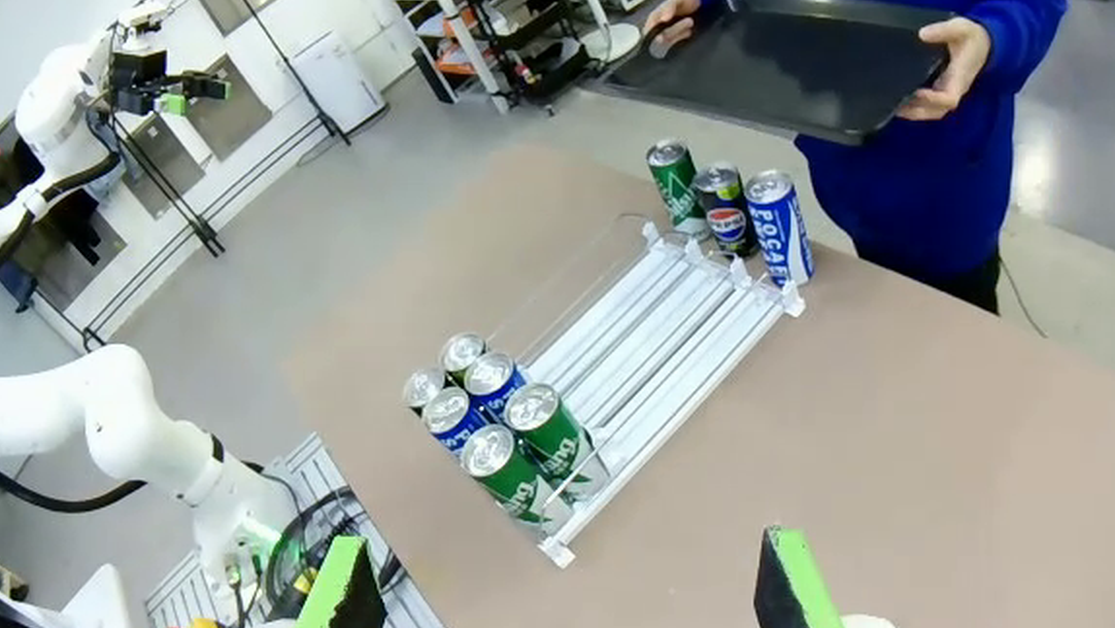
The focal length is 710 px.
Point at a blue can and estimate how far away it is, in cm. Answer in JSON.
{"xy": [451, 418], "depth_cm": 64.8}
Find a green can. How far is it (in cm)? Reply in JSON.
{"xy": [537, 415], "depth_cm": 60.7}
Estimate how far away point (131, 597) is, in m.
1.04
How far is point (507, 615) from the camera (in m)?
0.65
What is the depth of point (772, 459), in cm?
64.7
